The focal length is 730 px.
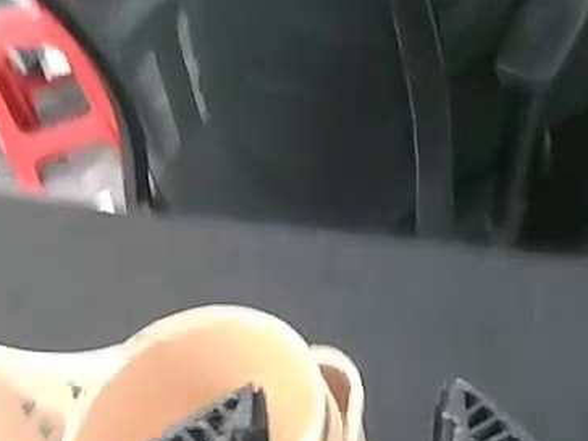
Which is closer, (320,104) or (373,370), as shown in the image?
(373,370)

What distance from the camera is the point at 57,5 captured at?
65.1 centimetres

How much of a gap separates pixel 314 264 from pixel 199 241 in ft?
0.270

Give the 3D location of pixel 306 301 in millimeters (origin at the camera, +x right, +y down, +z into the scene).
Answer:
(7, 46, 419)

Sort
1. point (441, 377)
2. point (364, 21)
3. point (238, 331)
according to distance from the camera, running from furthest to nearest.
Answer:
point (364, 21)
point (441, 377)
point (238, 331)

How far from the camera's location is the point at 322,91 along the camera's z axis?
0.613m

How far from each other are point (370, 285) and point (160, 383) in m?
0.215

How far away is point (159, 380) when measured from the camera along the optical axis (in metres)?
0.216

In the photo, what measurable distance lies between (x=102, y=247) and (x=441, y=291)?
22.8 centimetres

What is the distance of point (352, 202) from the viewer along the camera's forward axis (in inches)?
26.31

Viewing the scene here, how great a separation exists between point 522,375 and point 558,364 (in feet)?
0.059

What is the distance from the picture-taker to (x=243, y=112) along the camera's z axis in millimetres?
665

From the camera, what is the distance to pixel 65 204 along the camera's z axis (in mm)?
528

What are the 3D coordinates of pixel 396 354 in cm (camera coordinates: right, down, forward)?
(5.4, 7.1, 38.1)

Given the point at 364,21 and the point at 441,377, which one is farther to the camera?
the point at 364,21

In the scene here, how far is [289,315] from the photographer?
1.363 ft

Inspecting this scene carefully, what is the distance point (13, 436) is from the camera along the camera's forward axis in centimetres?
26.5
